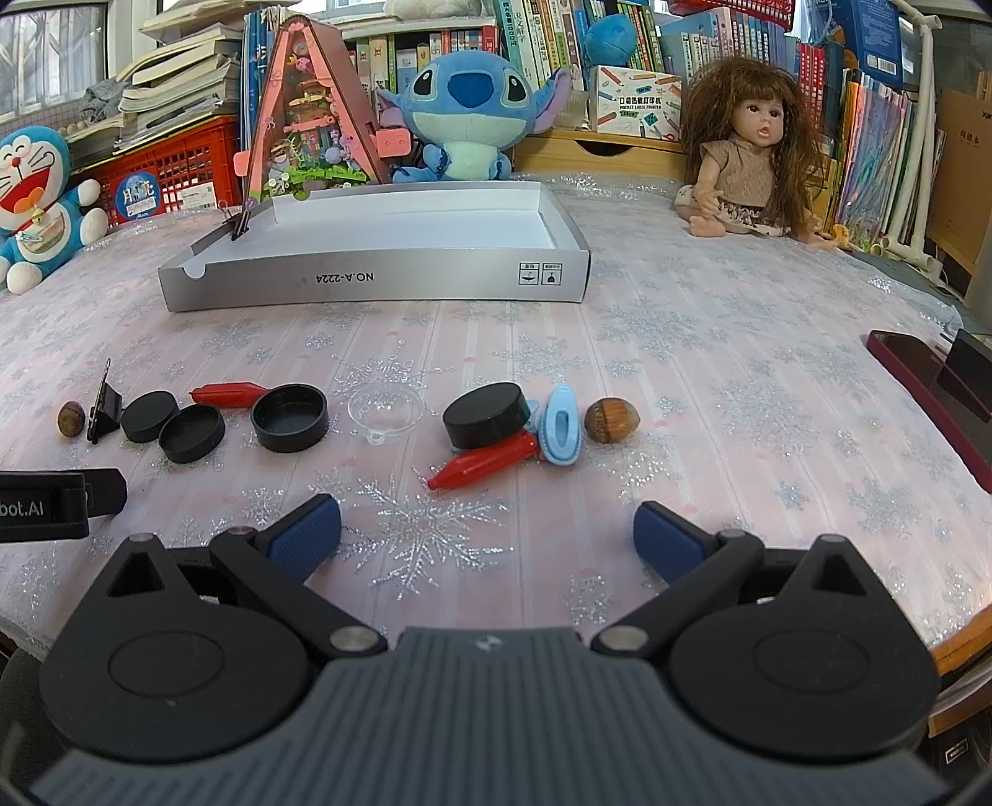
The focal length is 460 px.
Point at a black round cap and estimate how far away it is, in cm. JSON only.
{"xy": [487, 415], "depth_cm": 17.1}
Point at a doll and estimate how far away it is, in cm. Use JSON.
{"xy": [749, 135], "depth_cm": 41.4}
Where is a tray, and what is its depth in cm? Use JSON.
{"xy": [390, 258], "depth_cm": 26.7}
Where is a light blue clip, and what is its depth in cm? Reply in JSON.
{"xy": [559, 434], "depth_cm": 17.9}
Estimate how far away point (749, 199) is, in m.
0.46
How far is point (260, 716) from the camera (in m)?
0.04
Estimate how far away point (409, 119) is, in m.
0.44
